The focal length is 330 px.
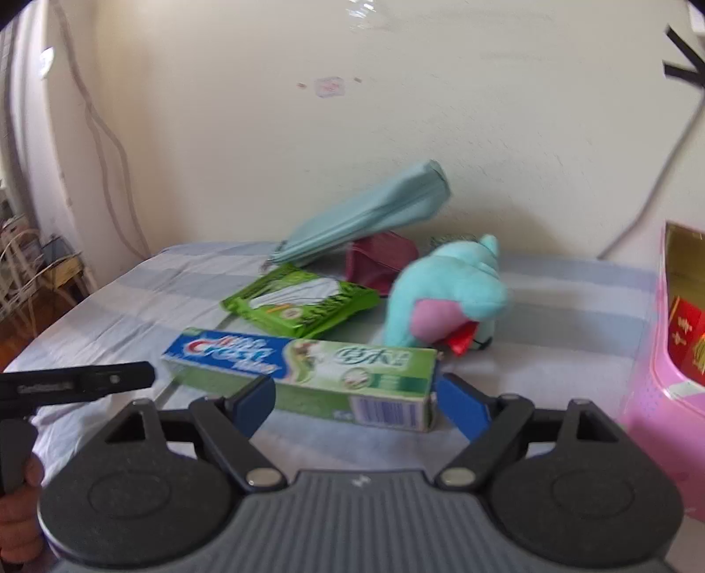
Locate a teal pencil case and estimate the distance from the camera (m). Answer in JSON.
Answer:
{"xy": [366, 215], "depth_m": 0.265}

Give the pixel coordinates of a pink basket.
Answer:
[652, 388]

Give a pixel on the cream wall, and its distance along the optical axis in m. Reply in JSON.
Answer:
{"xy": [308, 131], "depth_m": 0.375}

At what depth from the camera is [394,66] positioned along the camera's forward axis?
294 millimetres

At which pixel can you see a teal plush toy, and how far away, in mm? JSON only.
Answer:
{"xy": [449, 294], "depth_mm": 173}

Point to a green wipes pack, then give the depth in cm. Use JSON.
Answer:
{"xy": [304, 301], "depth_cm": 26.1}

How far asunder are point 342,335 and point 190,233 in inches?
18.30

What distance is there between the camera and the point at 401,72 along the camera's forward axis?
0.971 ft

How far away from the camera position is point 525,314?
243 mm

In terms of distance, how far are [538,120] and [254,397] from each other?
36.0cm

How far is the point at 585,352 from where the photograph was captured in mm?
191

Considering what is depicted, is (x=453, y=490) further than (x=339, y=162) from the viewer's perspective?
No

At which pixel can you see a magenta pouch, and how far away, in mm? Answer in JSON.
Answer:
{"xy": [378, 259], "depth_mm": 281}

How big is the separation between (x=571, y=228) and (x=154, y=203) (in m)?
0.718

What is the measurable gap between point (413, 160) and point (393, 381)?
282mm

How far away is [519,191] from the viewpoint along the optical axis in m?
0.323

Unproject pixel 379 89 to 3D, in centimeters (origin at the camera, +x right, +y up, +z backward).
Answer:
(2.1, 24.5, -31.5)

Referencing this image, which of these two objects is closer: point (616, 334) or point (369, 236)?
point (616, 334)

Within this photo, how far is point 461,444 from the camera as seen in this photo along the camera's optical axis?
0.155 meters

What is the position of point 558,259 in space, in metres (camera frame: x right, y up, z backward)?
(0.229, 0.052, -0.326)

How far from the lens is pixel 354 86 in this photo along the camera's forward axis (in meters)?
0.322

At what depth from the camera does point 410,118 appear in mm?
324

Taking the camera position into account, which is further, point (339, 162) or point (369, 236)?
point (339, 162)
